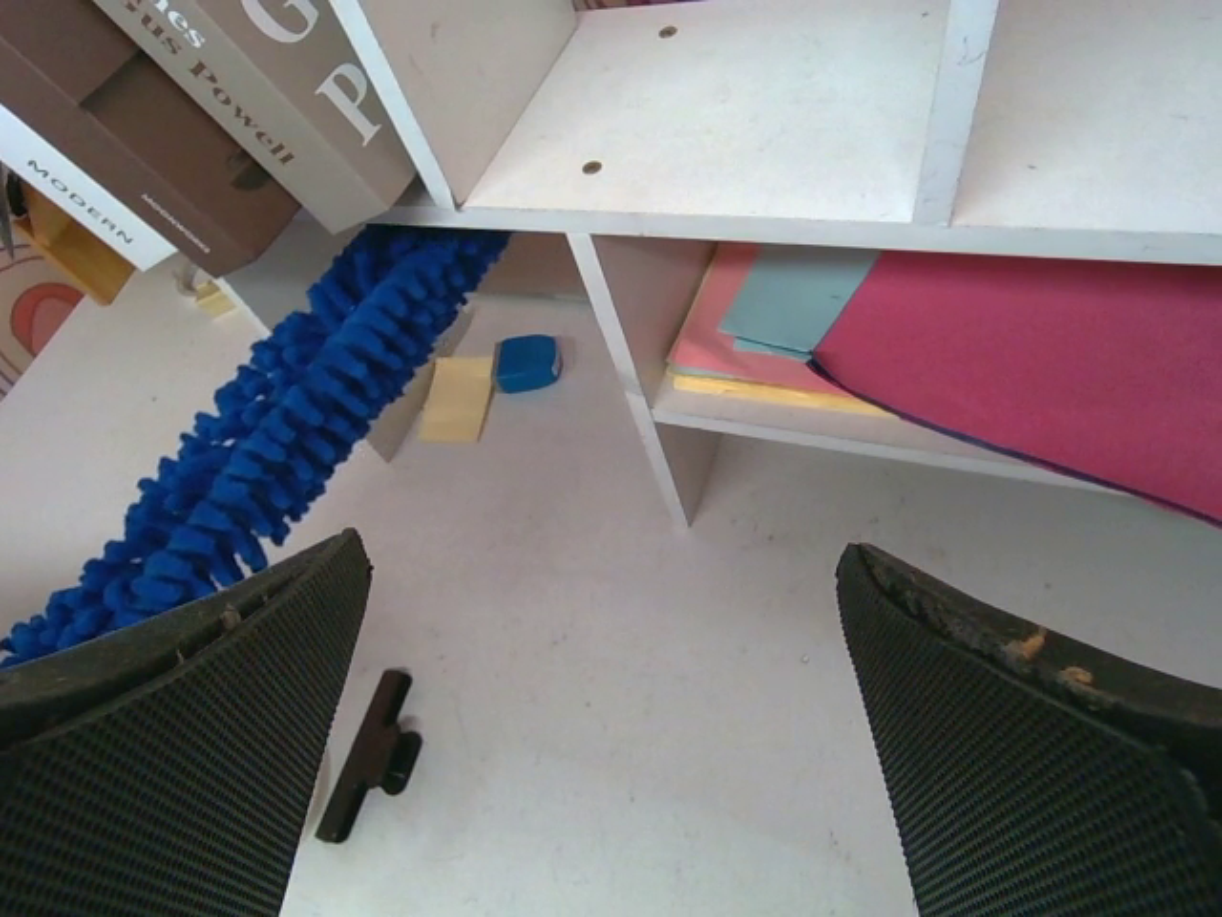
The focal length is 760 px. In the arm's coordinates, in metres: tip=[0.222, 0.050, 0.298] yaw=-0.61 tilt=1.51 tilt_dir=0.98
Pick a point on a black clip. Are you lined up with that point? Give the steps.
Black clip: pixel (384, 753)
Spot straight below the gripper: (749, 835)
Gap right in the image: about -0.205 m
Gap up in the image: about 0.047 m
Image right, in the arm's axes = (cos(yaw), sin(yaw)) = (cos(-0.61), sin(-0.61)) = (0.820, -0.573)
Image up, in the arm's axes = (-sin(yaw), cos(yaw)) = (0.573, 0.820)
Move = gap right * image right + gap up * image up = -0.205 * (0.820, -0.573) + 0.047 * (0.573, 0.820) = (-0.141, 0.156) m
Target = tip + move = (0.222, 0.050) + (-0.141, 0.156) = (0.081, 0.206) m
Length of the move = sqrt((-0.141)^2 + 0.156^2) = 0.210 m
Lined up (within 0.02 m)? 0.210 >= 0.02, so no
